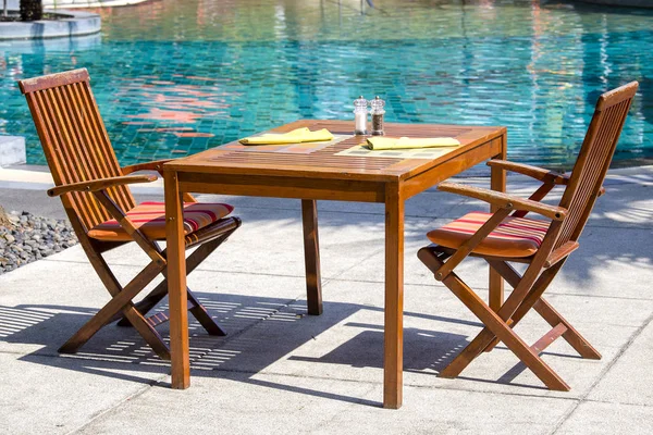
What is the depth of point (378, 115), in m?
8.031
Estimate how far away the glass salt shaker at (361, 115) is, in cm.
810.0
